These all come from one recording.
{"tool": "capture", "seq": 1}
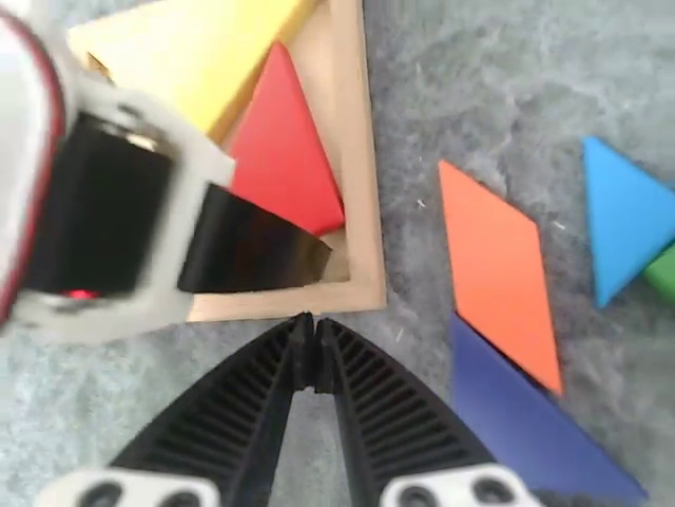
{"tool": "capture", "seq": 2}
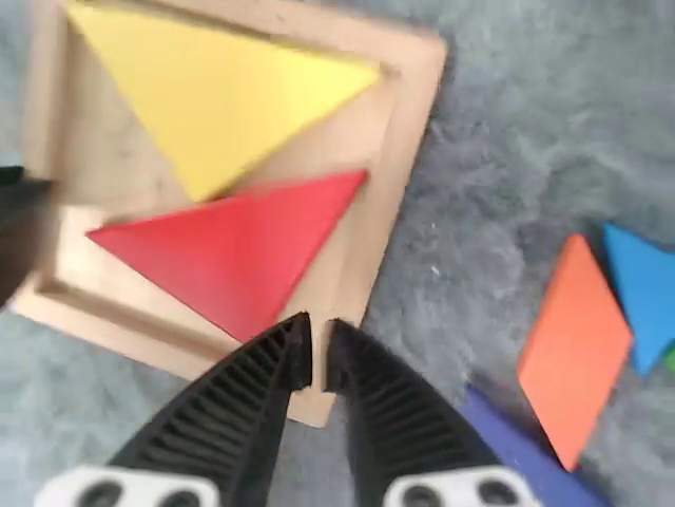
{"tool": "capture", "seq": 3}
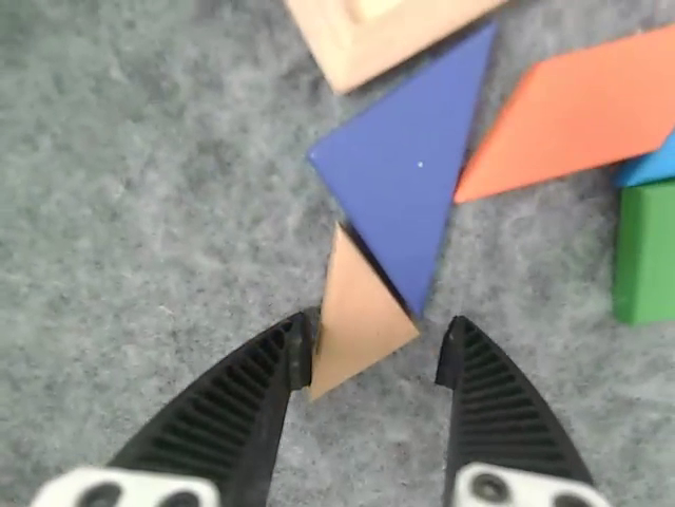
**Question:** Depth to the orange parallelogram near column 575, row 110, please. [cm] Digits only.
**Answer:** 10.5

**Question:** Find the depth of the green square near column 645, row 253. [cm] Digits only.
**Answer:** 11.5

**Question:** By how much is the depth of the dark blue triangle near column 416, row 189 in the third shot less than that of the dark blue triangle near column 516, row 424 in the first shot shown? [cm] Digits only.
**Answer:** 2.8

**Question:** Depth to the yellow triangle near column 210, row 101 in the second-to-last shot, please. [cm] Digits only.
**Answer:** 14.1

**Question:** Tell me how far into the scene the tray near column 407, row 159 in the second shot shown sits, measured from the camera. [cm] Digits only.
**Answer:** 13.9

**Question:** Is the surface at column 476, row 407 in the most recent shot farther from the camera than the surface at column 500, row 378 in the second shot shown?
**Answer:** No.

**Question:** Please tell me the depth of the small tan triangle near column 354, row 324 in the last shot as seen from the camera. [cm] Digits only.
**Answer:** 11.5

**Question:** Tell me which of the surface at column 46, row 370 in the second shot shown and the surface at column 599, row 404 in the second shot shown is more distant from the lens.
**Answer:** surface at column 46, row 370 in the second shot shown

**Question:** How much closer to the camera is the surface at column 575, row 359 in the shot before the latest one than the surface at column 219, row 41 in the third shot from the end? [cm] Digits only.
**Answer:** 3.3

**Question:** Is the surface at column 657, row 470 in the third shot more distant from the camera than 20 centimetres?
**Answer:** No.

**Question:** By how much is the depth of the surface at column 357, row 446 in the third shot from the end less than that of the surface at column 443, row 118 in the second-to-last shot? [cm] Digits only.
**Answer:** 5.4

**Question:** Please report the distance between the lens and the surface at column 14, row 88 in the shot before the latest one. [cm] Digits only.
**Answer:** 15.9

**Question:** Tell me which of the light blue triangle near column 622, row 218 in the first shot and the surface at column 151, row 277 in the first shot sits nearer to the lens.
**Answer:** surface at column 151, row 277 in the first shot

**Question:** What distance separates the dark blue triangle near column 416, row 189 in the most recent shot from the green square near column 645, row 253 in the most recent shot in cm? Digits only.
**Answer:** 5.9

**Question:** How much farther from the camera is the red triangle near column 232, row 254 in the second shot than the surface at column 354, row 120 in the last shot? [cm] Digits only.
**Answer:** 4.8

